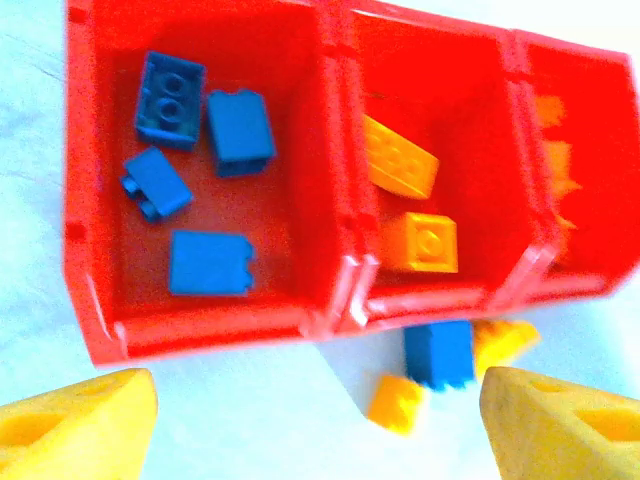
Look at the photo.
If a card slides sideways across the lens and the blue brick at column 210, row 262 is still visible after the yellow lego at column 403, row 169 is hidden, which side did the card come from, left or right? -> right
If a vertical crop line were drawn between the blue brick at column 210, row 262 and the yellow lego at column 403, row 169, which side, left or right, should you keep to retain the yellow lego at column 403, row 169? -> right
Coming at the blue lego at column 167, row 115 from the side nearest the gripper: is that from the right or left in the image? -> right
